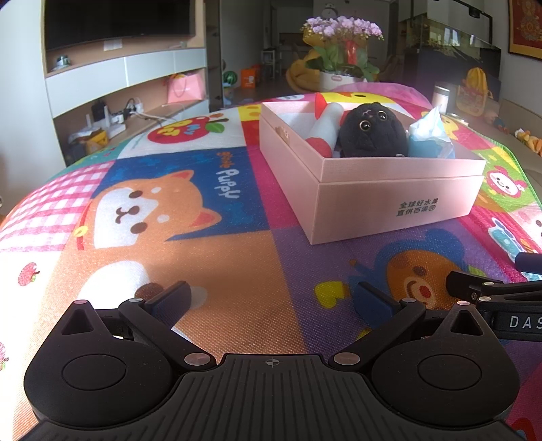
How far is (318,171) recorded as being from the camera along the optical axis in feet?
0.505

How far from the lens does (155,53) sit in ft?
4.192

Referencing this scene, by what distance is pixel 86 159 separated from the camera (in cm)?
34.1

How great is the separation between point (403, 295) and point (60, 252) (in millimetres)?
285

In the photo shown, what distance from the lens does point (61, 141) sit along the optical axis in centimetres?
94.7

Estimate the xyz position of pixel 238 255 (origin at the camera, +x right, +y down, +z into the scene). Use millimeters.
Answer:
(-23, 22, 179)

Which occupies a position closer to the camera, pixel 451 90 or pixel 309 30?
pixel 309 30

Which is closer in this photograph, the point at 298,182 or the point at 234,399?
the point at 234,399

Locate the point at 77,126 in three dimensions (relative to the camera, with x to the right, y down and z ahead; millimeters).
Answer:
(-1134, -567, 1077)

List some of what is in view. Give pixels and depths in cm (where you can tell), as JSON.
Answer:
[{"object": "pink box", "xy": [390, 193], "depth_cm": 17.1}, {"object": "mat", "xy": [190, 244], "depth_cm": 18.8}, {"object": "black plush toy", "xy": [371, 132], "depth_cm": 21.1}, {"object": "red cap", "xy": [321, 147]}, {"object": "blue tissue pack", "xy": [429, 137], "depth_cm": 21.2}, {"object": "pink bag", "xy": [185, 88], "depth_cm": 188.8}]

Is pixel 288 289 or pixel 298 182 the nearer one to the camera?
pixel 288 289

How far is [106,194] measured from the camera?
24.7cm

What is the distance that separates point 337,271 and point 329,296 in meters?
0.022

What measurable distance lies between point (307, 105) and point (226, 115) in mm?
196

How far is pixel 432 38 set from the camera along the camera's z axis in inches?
61.91

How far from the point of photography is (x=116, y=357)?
0.053m

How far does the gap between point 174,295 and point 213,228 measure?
0.095 metres

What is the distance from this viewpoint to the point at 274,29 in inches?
182.49
